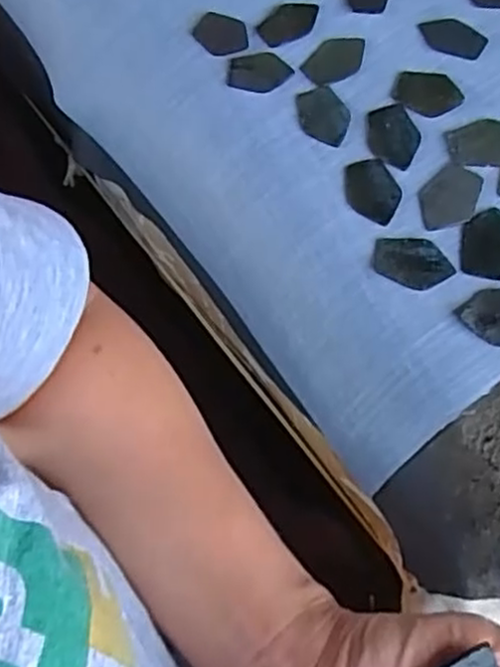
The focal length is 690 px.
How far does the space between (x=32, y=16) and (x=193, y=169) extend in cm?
31.7

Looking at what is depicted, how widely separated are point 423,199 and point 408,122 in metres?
0.07

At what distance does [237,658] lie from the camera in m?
0.30

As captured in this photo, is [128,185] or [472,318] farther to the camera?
[128,185]

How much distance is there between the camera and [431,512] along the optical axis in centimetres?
45.5

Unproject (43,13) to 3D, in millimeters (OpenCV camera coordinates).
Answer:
(-219, -336, 698)

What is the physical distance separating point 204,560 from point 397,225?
0.27 metres

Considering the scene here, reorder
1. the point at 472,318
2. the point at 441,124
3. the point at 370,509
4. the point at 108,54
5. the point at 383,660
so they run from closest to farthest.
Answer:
the point at 383,660 < the point at 472,318 < the point at 441,124 < the point at 370,509 < the point at 108,54

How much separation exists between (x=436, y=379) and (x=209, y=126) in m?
0.27

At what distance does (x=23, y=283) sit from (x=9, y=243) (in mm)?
17

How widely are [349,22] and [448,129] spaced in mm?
129

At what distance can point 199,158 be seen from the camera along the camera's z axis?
554mm

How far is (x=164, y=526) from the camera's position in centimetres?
31.4

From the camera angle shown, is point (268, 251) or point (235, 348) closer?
point (268, 251)

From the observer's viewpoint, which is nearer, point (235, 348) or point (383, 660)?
point (383, 660)

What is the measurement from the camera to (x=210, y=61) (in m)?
0.56

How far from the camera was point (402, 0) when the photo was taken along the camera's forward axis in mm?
543

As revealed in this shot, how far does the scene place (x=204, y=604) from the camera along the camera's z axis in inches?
12.03

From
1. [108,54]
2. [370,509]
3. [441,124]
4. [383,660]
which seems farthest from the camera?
[108,54]

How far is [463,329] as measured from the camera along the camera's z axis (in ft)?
1.48

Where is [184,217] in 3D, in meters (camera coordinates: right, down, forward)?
(-0.056, -0.101, 0.590)

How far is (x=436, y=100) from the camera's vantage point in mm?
500

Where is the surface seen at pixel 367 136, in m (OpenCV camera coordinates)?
(0.089, -0.151, 0.506)
